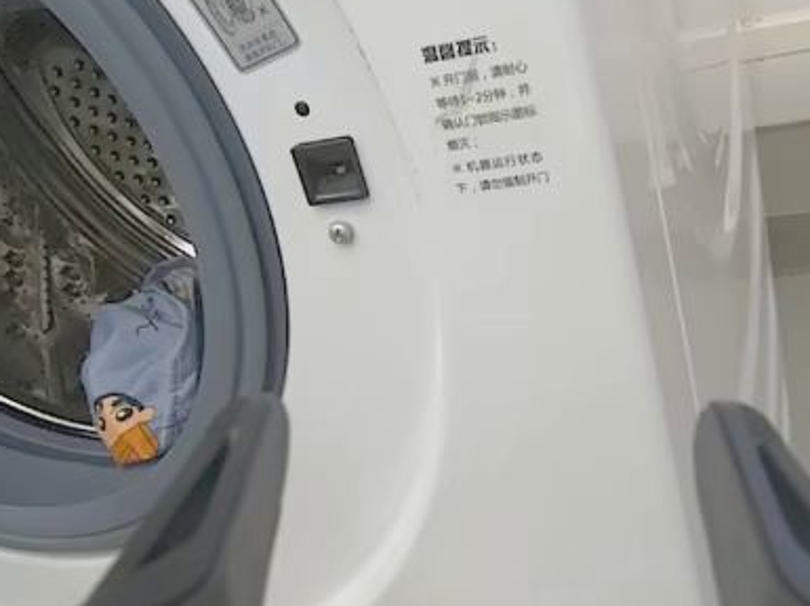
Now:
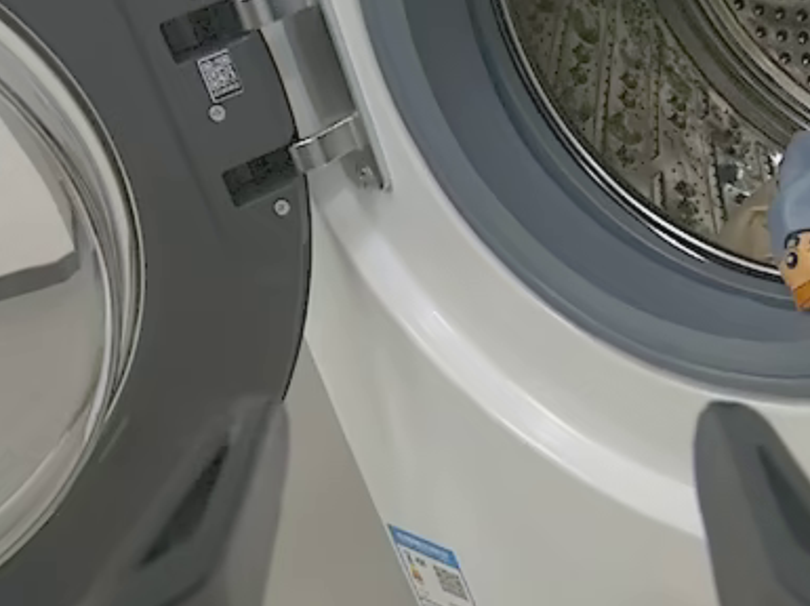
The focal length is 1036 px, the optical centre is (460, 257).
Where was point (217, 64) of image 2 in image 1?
out of view
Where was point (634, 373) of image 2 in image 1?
out of view
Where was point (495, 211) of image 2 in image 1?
out of view
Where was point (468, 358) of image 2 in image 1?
out of view
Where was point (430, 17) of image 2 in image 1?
out of view
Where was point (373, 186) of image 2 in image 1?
out of view
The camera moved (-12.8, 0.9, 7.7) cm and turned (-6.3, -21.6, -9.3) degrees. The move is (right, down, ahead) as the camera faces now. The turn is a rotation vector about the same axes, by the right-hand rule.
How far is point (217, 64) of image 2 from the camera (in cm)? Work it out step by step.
Same point in image 1: out of view, so can't triangulate
Depth by eye ≈ 46.7 cm
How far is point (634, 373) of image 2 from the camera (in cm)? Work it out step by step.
Same point in image 1: out of view, so can't triangulate
Depth by eye ≈ 48.3 cm
